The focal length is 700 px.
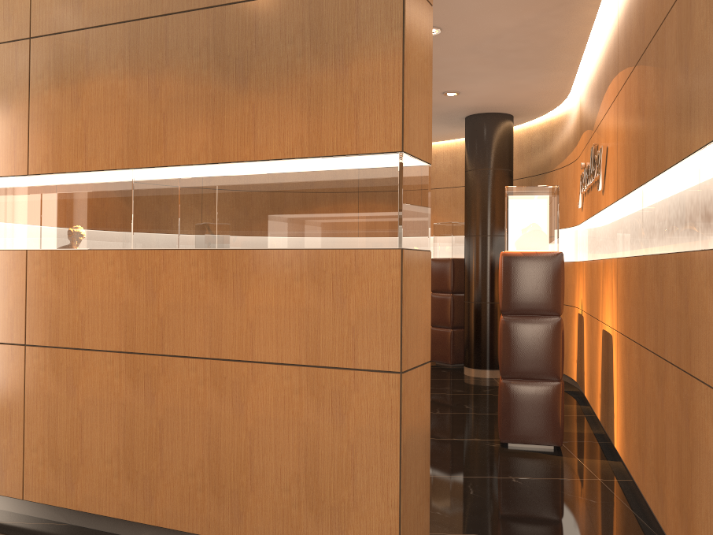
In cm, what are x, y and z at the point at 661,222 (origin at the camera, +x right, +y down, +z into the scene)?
(153, -23, 352)

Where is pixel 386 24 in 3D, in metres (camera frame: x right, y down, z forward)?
(0.13, -1.02, 2.93)

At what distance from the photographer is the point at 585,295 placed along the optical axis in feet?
23.1

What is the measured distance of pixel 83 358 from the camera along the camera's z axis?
358 centimetres

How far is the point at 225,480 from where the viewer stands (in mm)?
3243

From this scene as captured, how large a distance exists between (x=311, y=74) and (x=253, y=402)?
58.9 inches

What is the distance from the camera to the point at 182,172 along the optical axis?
335cm

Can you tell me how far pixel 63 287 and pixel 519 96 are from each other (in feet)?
19.1

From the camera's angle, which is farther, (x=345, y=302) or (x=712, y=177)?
(x=345, y=302)

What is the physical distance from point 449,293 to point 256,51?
686 centimetres

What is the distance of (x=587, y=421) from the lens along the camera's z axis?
6309 millimetres

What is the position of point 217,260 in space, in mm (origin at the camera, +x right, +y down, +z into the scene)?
(-652, -33, 3263)

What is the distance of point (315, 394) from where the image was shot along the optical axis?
10.0 feet

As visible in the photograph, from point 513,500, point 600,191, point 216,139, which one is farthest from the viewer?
point 600,191

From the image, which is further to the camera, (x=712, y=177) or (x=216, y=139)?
(x=216, y=139)

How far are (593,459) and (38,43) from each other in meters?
4.49

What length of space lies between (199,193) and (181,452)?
4.07 feet

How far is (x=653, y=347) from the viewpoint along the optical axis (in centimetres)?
369

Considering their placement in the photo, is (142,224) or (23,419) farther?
(23,419)

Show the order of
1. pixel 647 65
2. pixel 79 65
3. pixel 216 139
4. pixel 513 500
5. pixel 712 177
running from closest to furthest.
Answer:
pixel 712 177
pixel 216 139
pixel 79 65
pixel 647 65
pixel 513 500

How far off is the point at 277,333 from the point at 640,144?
2433 millimetres

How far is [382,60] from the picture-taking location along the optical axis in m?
2.94

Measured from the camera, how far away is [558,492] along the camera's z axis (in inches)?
170
